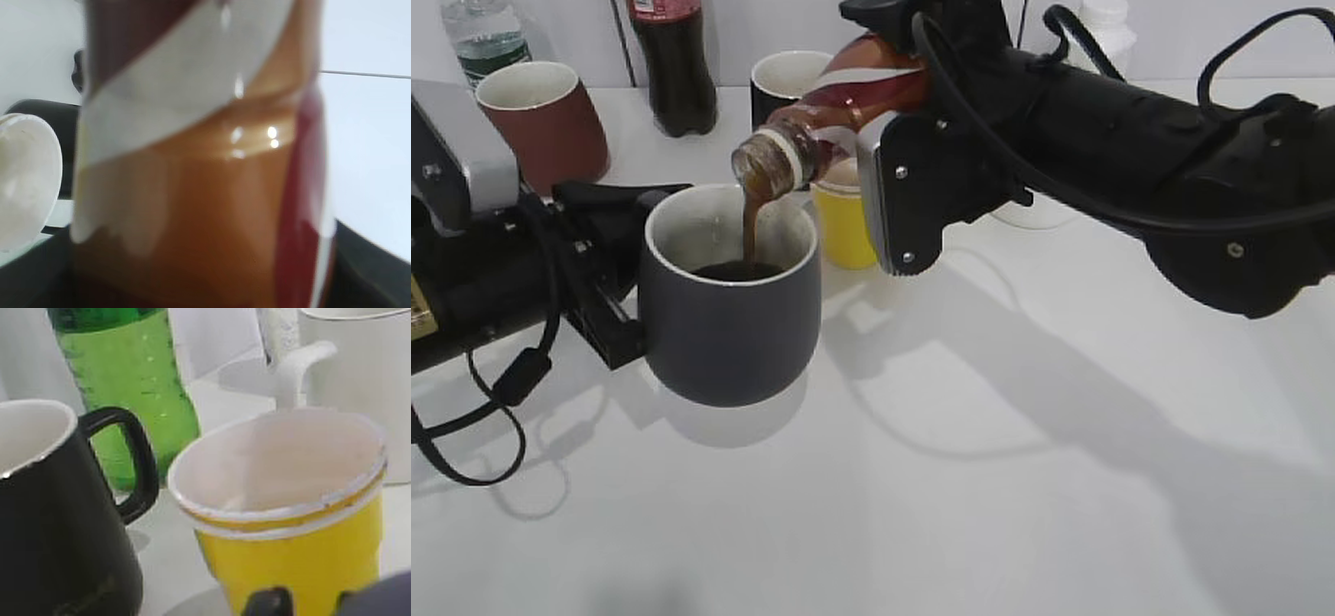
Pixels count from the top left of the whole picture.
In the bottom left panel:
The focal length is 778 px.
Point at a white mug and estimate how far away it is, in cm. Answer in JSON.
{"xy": [389, 368], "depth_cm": 37.4}
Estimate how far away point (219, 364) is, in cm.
61.1
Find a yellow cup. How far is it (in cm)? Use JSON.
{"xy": [281, 512], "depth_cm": 23.0}
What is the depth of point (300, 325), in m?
0.398
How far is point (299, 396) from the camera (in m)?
0.370
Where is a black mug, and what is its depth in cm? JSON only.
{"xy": [1, 542], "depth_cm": 27.4}
